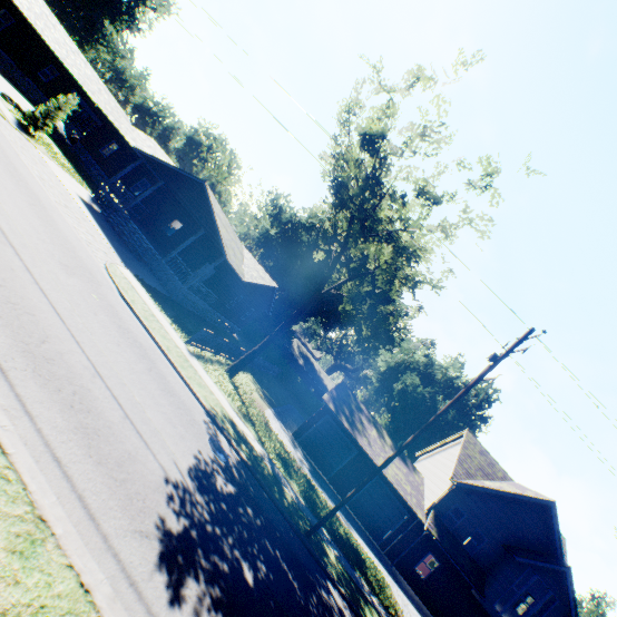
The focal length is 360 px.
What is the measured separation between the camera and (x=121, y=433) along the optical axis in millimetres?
7941

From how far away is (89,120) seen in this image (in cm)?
3755

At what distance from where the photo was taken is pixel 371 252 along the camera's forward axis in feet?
94.3

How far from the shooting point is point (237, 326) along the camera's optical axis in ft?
123

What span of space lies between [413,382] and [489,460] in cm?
2845

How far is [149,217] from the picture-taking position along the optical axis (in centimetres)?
3119

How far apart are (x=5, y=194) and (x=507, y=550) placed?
32099 millimetres

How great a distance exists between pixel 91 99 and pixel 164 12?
63.0 metres

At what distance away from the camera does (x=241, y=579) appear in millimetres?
7733

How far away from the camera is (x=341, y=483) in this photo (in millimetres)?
25202

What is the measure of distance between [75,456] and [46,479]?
84 cm

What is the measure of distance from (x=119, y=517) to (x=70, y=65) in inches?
1777

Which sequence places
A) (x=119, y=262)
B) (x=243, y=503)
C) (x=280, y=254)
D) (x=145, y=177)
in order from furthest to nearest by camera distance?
(x=280, y=254), (x=145, y=177), (x=119, y=262), (x=243, y=503)

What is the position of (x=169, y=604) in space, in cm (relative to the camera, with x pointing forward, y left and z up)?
(566, 219, -471)

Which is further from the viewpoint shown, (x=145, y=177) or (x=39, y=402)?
(x=145, y=177)

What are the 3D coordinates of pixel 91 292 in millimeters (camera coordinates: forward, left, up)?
(12562, 7393, 538)

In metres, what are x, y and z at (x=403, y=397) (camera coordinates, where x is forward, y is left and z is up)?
(53.72, -14.69, -13.61)

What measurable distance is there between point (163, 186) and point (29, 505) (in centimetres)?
3137

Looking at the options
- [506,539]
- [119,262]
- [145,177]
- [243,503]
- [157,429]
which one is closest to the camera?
[157,429]

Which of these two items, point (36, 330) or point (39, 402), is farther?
point (36, 330)

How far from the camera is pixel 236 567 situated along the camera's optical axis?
7925 mm

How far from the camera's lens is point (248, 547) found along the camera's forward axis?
29.6 feet
